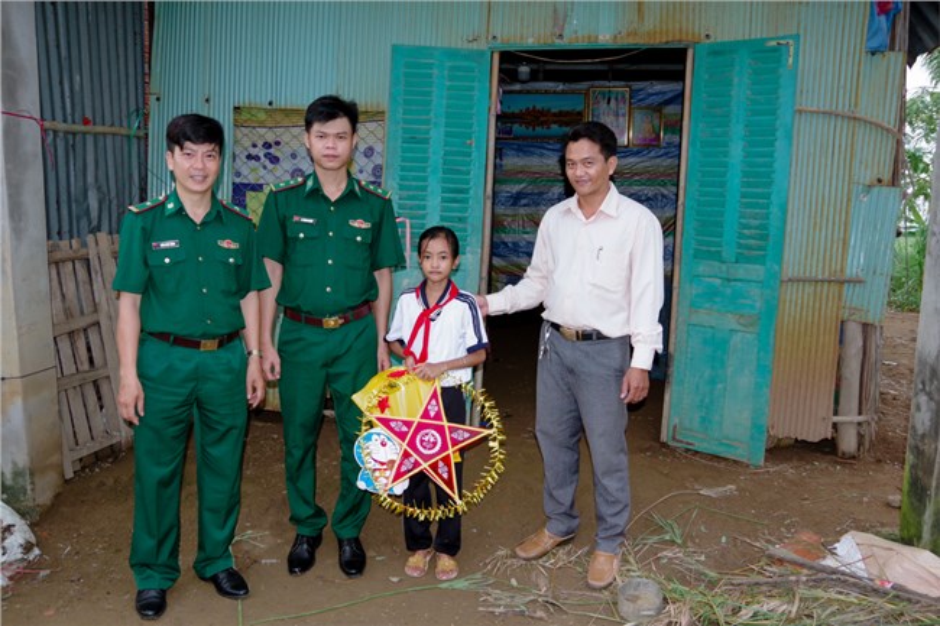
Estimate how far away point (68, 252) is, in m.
4.410
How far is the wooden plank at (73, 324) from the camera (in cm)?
443.4
